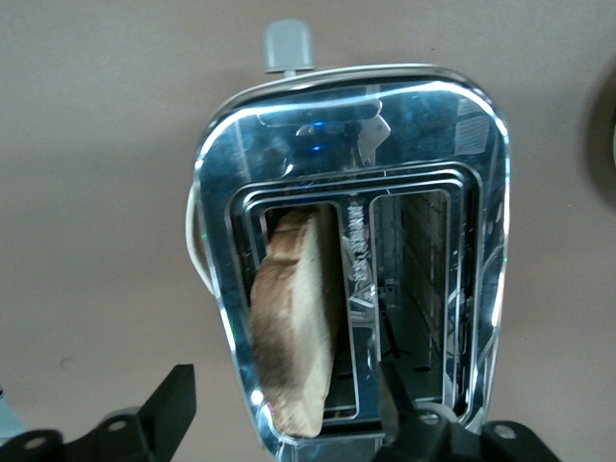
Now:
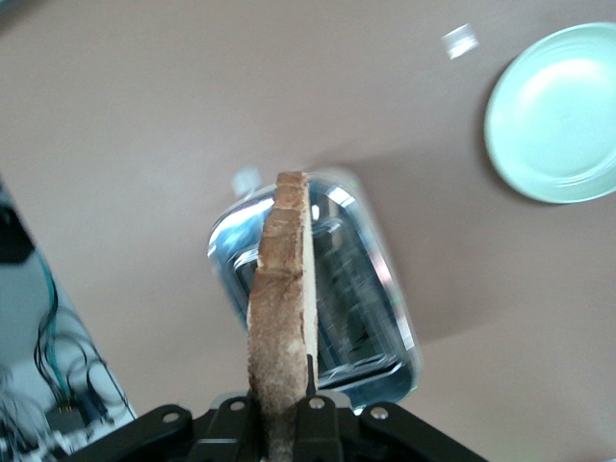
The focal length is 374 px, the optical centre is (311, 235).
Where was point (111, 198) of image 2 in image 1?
out of view
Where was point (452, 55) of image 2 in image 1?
out of view
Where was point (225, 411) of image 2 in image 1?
on the gripper
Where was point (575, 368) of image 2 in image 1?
[569, 401]
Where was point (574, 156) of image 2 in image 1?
out of view
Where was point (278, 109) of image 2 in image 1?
out of view
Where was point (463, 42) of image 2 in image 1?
out of view
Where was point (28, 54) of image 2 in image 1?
out of view
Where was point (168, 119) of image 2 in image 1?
out of view
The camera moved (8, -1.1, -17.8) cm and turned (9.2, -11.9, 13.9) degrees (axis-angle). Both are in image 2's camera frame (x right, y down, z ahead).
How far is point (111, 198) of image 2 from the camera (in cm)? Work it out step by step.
In image 1: out of view, so can't triangulate
Depth ≈ 55.1 cm
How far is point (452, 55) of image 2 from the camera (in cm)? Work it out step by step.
In image 1: out of view, so can't triangulate
Depth ≈ 45.2 cm
